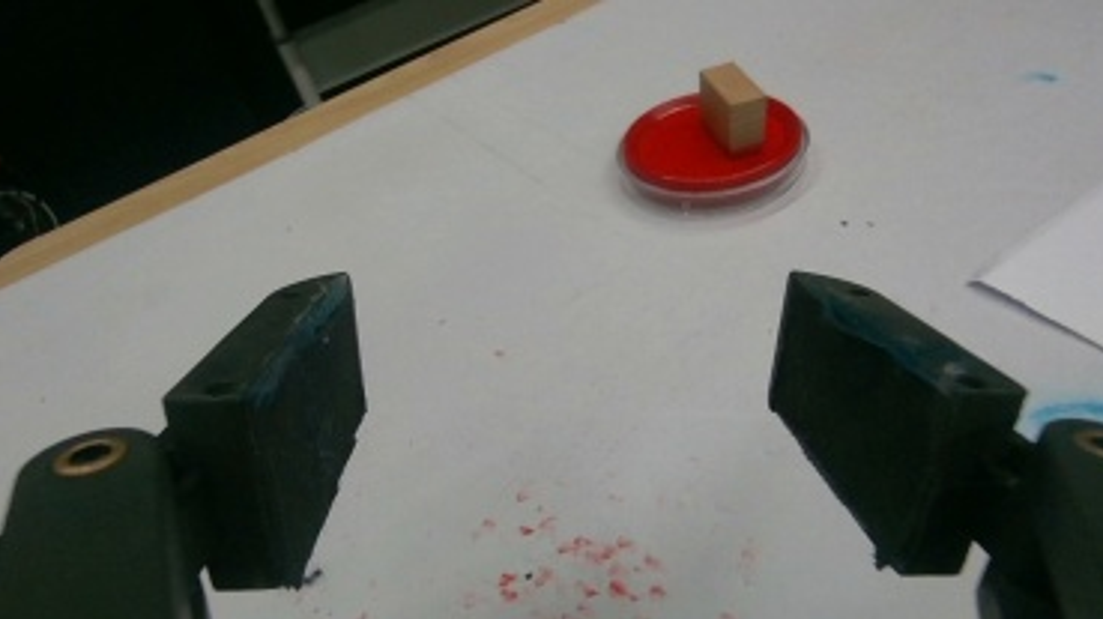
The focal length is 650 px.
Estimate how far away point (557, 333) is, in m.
0.239
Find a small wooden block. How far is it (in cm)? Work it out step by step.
Pixel: (730, 97)
Endpoints: (733, 64), (733, 154)
Span in the image = 154 - 64 = 90 px
Physical span ≈ 3.8 cm
Distance = focal length · physical span / span in the image = 650 · 3.8 / 90 = 27.4 cm
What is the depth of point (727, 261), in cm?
24.6
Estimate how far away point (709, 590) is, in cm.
16.5
